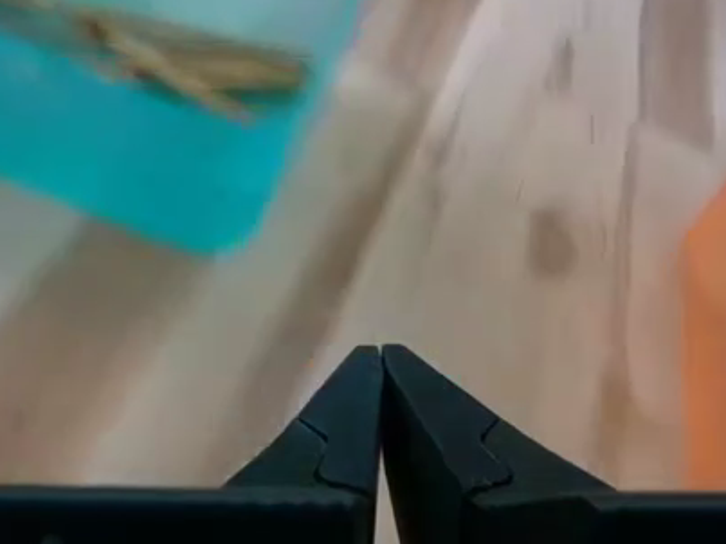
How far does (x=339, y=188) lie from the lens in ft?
0.721

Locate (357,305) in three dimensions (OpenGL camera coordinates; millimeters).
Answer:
(-2, -11, -193)

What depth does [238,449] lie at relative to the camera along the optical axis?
0.518 ft

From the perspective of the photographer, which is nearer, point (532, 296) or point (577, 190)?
point (532, 296)

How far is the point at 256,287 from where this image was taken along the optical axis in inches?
7.37

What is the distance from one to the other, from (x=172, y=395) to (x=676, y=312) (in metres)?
0.185

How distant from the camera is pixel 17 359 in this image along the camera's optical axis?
0.155m

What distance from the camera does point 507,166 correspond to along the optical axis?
250mm

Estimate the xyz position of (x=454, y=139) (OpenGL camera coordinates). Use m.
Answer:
(0.039, 0.057, -0.252)

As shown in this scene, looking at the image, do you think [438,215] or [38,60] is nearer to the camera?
[38,60]

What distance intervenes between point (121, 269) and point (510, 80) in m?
0.204

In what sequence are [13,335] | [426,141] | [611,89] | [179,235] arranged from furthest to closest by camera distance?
[611,89]
[426,141]
[179,235]
[13,335]

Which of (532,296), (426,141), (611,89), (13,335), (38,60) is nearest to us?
(38,60)

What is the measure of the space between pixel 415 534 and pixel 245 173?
0.100 m

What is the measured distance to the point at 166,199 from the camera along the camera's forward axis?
166mm

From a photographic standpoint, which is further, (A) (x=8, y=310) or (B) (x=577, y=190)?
(B) (x=577, y=190)

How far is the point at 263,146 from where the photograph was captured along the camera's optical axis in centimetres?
14.1

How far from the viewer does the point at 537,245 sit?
8.99 inches

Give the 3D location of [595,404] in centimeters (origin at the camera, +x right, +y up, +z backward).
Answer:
(7.6, -4.3, -19.4)

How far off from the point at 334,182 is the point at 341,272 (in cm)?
4.1

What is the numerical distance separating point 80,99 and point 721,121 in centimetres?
30.9

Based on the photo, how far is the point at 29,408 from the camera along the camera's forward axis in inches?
5.88

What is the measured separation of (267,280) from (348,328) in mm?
31
